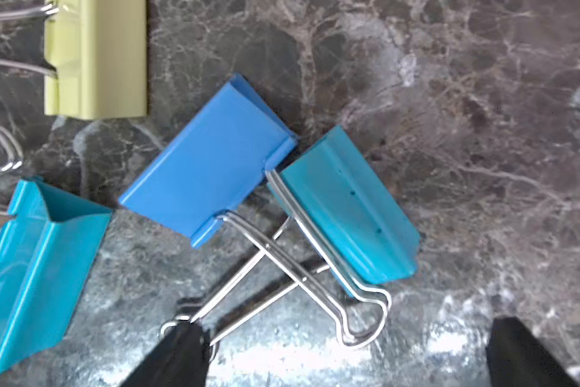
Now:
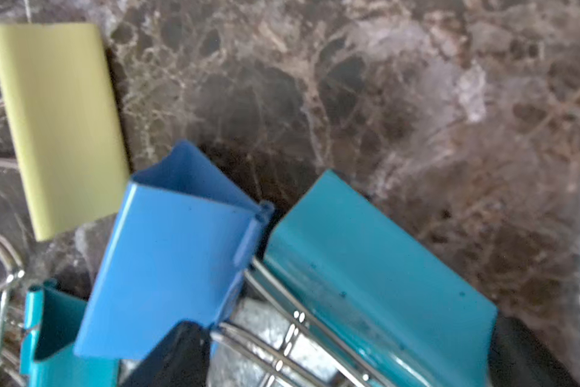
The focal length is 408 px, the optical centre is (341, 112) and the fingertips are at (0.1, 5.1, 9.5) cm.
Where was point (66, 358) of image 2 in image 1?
[57, 246]
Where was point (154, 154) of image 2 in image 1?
[171, 79]
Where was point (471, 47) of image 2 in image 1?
[411, 41]
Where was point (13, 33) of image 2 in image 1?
out of view
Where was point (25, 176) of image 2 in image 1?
[85, 70]
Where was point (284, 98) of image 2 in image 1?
[287, 52]
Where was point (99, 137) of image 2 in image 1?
[135, 57]
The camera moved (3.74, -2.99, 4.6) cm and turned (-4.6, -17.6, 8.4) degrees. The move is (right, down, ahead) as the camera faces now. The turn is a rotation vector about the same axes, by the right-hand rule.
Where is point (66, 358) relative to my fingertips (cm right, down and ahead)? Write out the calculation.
Same point in image 1: (57, 246)
Lens distortion: small
With the camera's turn undone = (57, 246) rotated by (4.6, 17.6, -8.4) degrees = (234, 221)
Parallax in x = 234 − 66 = 168 px
Pixels from centre = 234 − 341 = -107 px
Depth = (focal length × move right − pixels from centre × move ahead) / parallax = (408 × 3.74 − (-107) × 4.6) / 168 = (1525.92 − (-492.2)) / 168 = 2018.12 / 168 = 12.0 cm
Right of the camera ≈ -8.1 cm
Down from the camera ≈ 6.7 cm
Offset = (right, down, depth) − fingertips = (-8.1, 6.7, 12.0) − (0.1, 5.1, 9.5) = (-8.2, 1.6, 2.5) cm
Between the fingers? no
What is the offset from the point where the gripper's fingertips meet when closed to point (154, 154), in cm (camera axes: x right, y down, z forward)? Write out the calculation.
Same point in image 1: (171, 79)
Lens distortion: small
With the camera's turn undone = (171, 79) rotated by (4.6, 17.6, -8.4) degrees = (299, 64)
Parallax in x = 299 − 154 = 145 px
Pixels from centre = 299 − 341 = -42 px
Depth = (focal length × move right − pixels from centre × move ahead) / parallax = (408 × 3.74 − (-42) × 4.6) / 145 = (1525.92 − (-193.2)) / 145 = 1719.12 / 145 = 11.9 cm
Right of the camera = (x − centre x) × depth / focal length = (154 − 341) × 11.9 / 408 = -5.5 cm
Down from the camera = (y − centre y) × depth / focal length = (154 − 112) × 11.9 / 408 = 1.2 cm
Offset = (right, down, depth) − fingertips = (-5.5, 1.2, 11.9) − (0.1, 5.1, 9.5) = (-5.6, -3.9, 2.4) cm
Between the fingers? no
